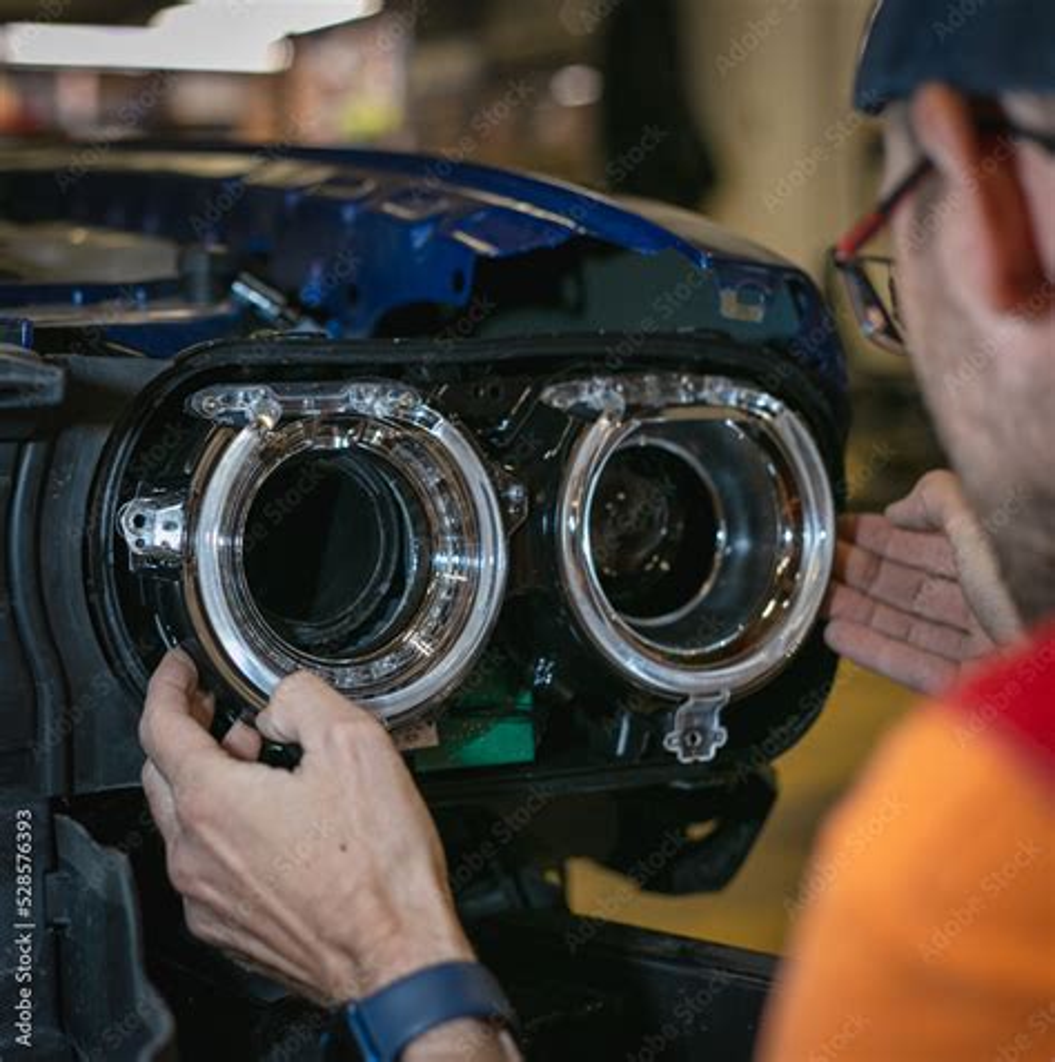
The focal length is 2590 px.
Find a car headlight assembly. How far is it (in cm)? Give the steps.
Position in the image: (481, 539)
Edges: (101, 506), (829, 573)
Size in the image = √((829 − 101)² + (573 − 506)²) = 731 px
True size ≈ 35.1 cm
Depth = focal length × true size / size in the image = 2590 × 35.1 / 731 = 124.4 cm
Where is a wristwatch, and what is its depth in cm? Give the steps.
Position in the image: (426, 1007)
Edges: (348, 1029), (499, 985)
Size in the image = √((499 − 348)² + (1029 − 985)²) = 157 px
True size ≈ 6.4 cm
Depth = focal length × true size / size in the image = 2590 × 6.4 / 157 = 105.6 cm
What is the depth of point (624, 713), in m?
1.295
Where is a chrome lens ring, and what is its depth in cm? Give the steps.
Position in the image: (784, 544)
Edges: (668, 377), (735, 695)
Size in the image = √((735 − 668)² + (695 − 377)²) = 325 px
True size ≈ 16.3 cm
Depth = focal length × true size / size in the image = 2590 × 16.3 / 325 = 129.9 cm
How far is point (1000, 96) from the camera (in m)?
0.901
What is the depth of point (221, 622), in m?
1.146
